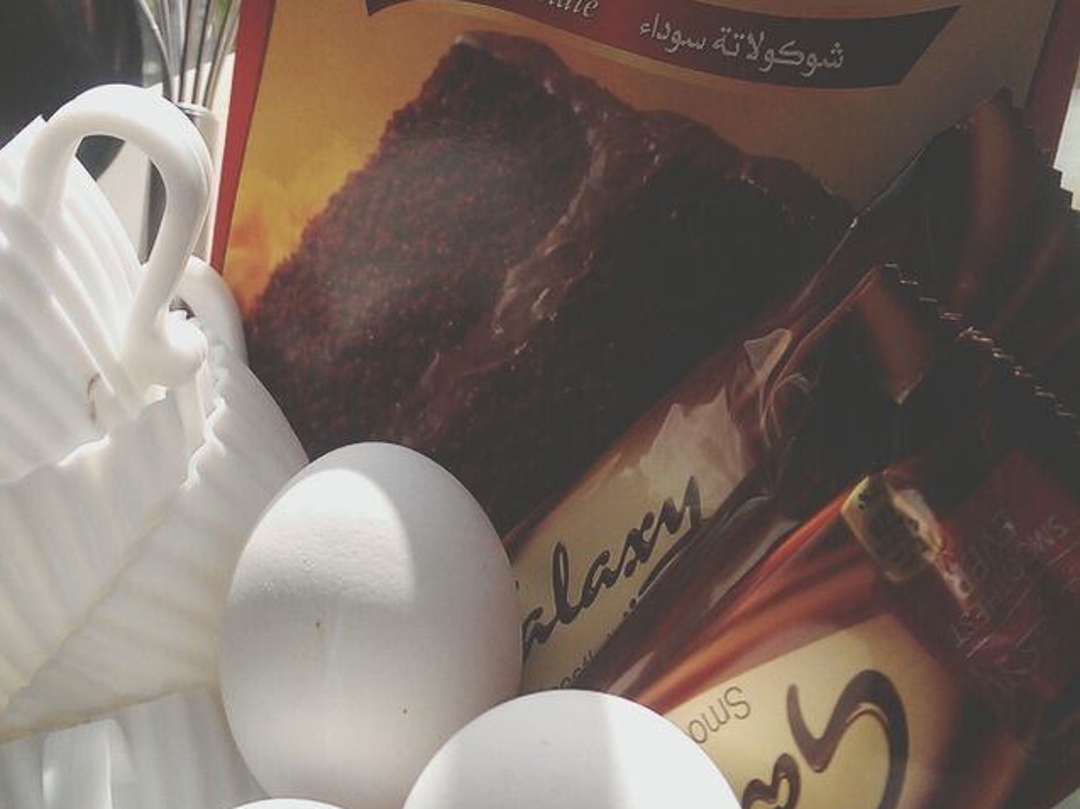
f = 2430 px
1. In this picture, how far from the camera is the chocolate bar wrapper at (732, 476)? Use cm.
32.9 cm.
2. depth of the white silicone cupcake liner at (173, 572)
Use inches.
13.2 in.
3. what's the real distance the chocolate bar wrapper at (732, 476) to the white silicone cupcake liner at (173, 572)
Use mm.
78 mm.
